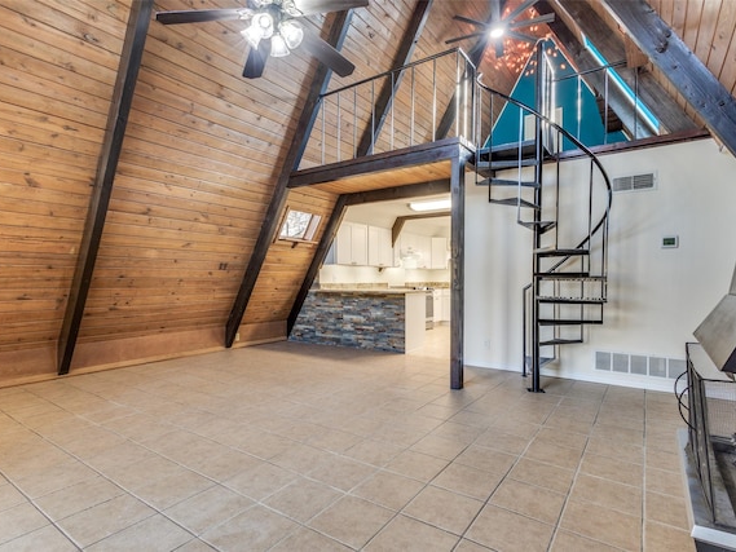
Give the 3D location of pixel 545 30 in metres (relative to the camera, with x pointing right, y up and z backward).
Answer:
(3.16, 4.37, -7.13)

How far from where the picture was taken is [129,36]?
10.1 feet

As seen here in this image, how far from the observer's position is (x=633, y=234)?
4.01 m

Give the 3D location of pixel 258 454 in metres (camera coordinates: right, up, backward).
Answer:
(-0.71, -1.15, -2.62)

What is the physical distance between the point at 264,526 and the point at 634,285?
3956mm

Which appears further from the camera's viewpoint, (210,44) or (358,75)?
(358,75)

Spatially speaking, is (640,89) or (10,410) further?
(640,89)

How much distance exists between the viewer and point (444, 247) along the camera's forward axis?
9832mm

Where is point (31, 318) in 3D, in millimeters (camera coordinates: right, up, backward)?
(-3411, -434, -4151)

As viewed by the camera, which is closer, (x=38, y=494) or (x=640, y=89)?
(x=38, y=494)

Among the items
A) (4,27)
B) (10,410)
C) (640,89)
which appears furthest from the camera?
(640,89)

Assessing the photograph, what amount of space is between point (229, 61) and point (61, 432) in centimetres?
340

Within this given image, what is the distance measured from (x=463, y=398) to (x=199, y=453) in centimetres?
223

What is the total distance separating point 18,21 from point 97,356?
3.56 m

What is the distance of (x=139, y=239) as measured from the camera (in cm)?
430

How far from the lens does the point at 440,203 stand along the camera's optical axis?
681 cm

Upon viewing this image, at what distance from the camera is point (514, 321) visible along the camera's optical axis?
4.63m

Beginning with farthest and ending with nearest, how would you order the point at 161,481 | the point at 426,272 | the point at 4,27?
1. the point at 426,272
2. the point at 4,27
3. the point at 161,481

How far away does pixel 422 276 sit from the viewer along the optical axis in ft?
31.9

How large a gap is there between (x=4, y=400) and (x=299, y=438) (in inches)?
120

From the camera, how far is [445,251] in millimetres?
9878

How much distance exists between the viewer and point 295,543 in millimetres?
1738

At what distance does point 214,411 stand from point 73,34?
3.04 m
